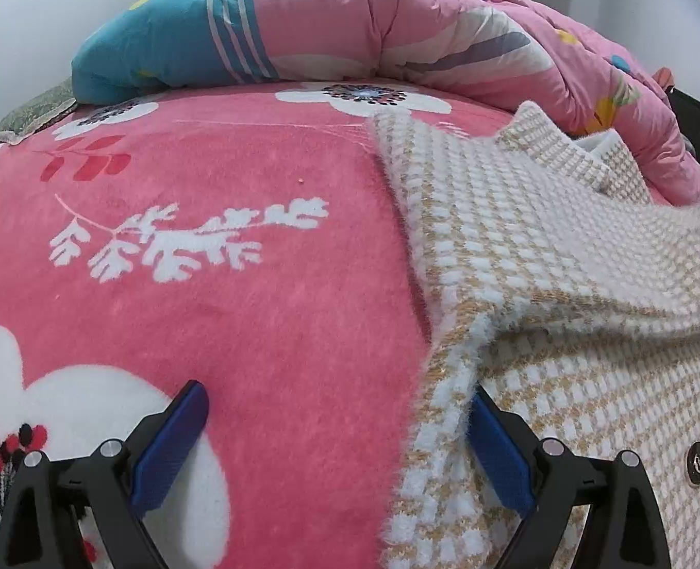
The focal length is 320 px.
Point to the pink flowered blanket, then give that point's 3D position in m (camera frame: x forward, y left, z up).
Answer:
(251, 288), at (0.134, 0.043, -0.001)

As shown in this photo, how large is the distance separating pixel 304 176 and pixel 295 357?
13.4cm

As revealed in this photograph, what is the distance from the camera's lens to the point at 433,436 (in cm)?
8.6

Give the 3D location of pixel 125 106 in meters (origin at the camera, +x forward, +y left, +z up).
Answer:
(0.394, 0.394, 0.327)

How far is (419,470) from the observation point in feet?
0.261

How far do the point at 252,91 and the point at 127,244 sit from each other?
38.0 centimetres

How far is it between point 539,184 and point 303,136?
202 millimetres

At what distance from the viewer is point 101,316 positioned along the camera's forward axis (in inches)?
4.42

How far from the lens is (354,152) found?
23.8 centimetres

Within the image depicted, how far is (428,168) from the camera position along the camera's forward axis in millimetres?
170

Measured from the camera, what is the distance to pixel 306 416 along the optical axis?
100 mm

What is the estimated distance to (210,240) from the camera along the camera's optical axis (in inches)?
5.99

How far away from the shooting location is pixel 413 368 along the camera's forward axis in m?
0.116

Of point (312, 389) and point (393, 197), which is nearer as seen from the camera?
point (312, 389)

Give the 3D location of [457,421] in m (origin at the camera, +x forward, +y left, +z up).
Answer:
(0.090, -0.035, -0.043)

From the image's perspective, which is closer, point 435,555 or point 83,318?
point 435,555

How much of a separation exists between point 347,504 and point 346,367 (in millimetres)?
50

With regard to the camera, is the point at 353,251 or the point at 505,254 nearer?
the point at 505,254

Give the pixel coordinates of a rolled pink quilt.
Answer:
(432, 31)

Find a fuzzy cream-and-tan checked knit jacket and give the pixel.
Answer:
(561,288)
